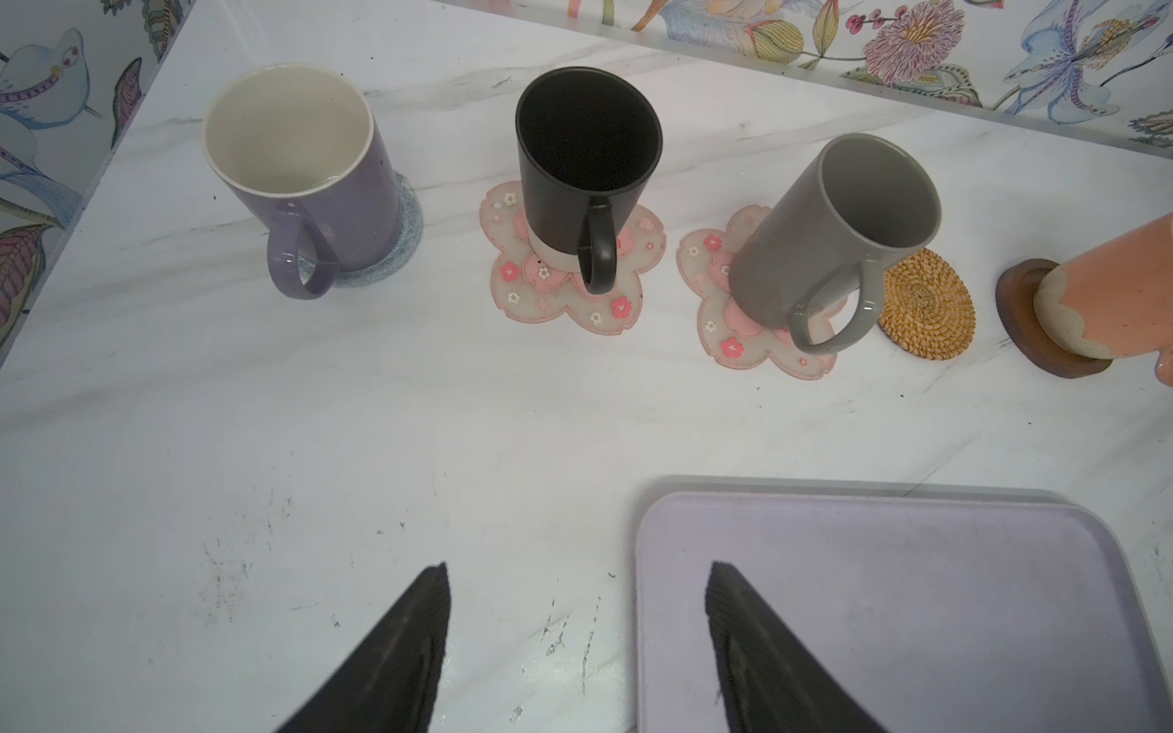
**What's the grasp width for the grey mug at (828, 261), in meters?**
about 0.077 meters

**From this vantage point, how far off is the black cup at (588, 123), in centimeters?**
about 27.8 centimeters

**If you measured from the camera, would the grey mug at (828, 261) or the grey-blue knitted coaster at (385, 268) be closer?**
the grey mug

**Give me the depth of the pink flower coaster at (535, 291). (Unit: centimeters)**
about 31.7 centimeters

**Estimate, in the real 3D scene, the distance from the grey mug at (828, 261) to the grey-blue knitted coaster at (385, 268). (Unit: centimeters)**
about 30.2 centimeters

